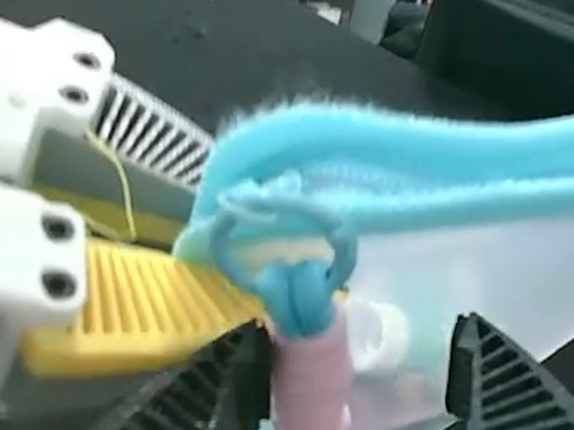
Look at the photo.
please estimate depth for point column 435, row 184 Somewhere near 142 millimetres.
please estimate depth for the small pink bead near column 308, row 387 Somewhere near 131 millimetres.
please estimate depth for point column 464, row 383 Somewhere near 119 millimetres.
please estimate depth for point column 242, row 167 Somewhere near 135 millimetres.
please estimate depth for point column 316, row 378 Somewhere near 132 millimetres.
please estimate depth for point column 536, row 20 Somewhere near 526 millimetres.
